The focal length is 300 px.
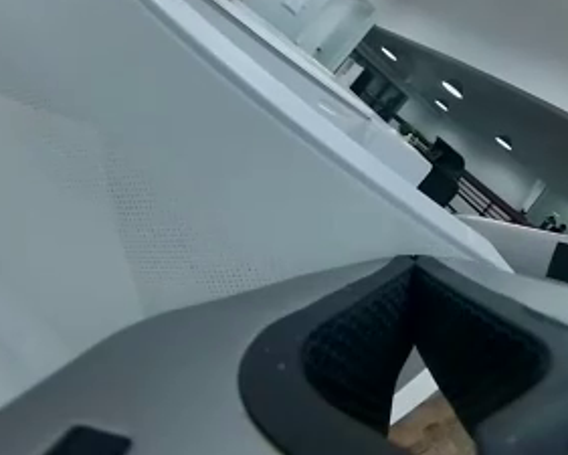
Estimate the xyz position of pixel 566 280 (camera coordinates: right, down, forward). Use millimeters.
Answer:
(140, 42, 123)

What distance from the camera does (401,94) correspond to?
5127mm

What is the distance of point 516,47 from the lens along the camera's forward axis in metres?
2.496

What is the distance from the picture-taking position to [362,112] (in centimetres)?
27.8

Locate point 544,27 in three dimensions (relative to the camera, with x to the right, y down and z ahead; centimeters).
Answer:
(296.7, -222.4, 213.8)

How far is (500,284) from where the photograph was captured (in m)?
0.080

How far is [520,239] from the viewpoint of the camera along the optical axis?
13.5 centimetres

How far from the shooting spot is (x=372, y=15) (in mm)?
4527

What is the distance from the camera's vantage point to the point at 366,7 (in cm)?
439.7

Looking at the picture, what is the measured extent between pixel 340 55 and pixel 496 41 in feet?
9.700

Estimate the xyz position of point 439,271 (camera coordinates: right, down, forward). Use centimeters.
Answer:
(4.9, 1.7, 9.7)

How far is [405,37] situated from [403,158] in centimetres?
507.9

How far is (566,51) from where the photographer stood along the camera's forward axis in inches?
77.64

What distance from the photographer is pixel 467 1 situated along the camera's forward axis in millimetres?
3025
